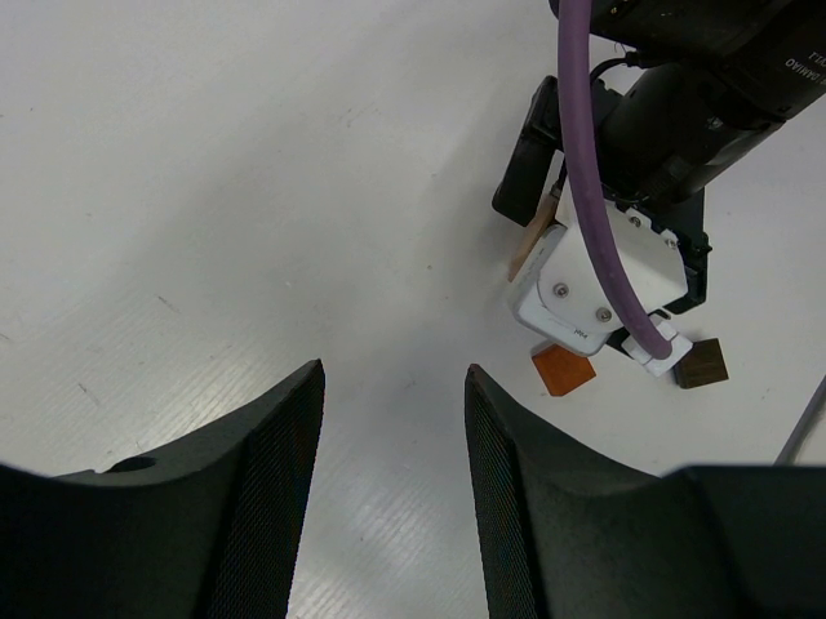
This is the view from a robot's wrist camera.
If the small reddish-brown block at 563,370 is nudged a bit to the right in the camera view, does the horizontal gap between it and the dark brown block at 701,368 shrink? Answer: yes
Suppose a coordinate system puts the small reddish-brown block at 563,370 at a higher x than the dark brown block at 701,368. Toward which image side, right or left, does x increase? Answer: left
